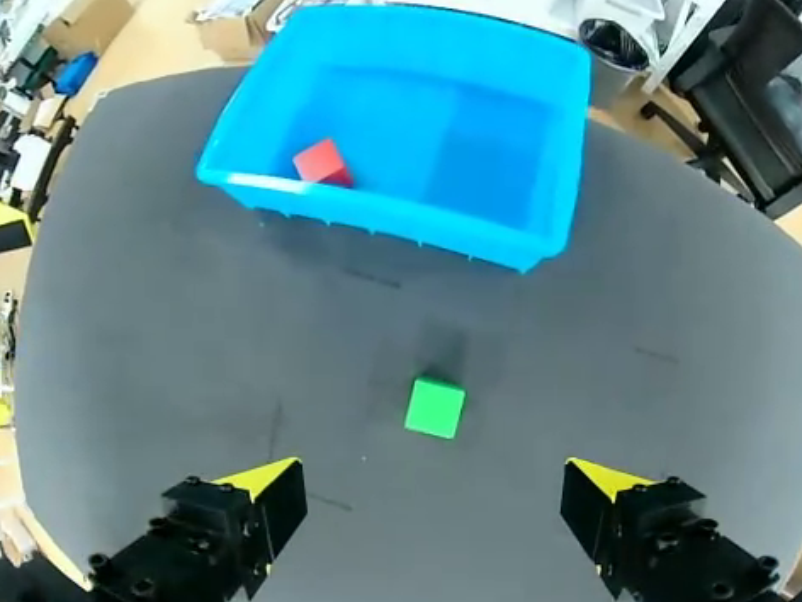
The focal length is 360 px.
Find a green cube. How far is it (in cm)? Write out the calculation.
Location: (437, 407)
Edge pixels: (408, 401), (461, 415)
Apparent size = sqrt((461 - 408)^2 + (415 - 401)^2) = 55 px
Real size ≈ 3.1 cm
Depth = focal length * real size / apparent size = 360 * 3.1 / 55 = 20.3 cm
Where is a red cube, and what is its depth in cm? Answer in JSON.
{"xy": [321, 160], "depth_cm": 20.6}
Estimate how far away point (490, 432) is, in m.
0.234
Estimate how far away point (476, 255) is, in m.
0.232
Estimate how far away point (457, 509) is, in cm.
23.1
